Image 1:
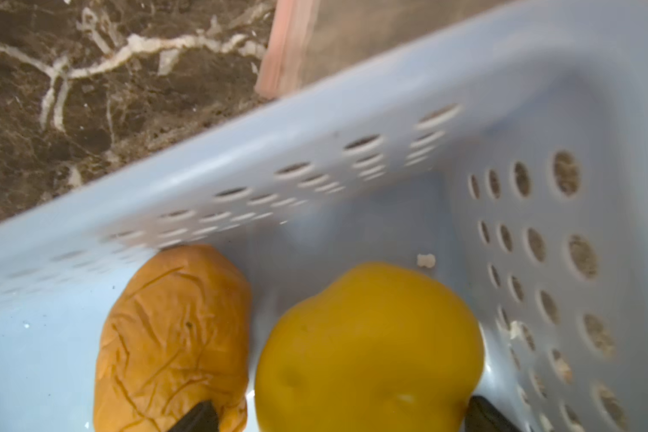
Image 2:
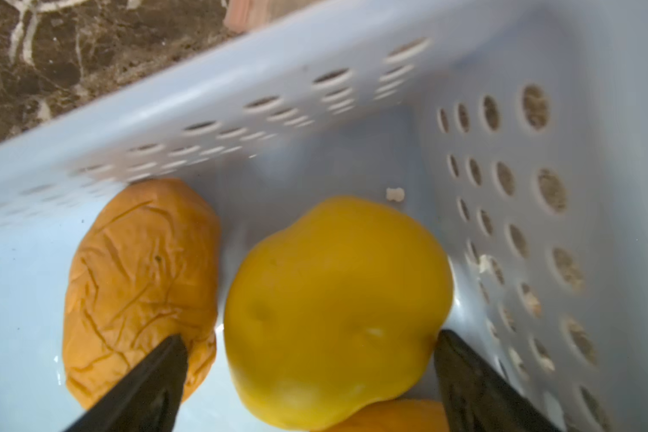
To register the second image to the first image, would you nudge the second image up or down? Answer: down
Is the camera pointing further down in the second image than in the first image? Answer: yes
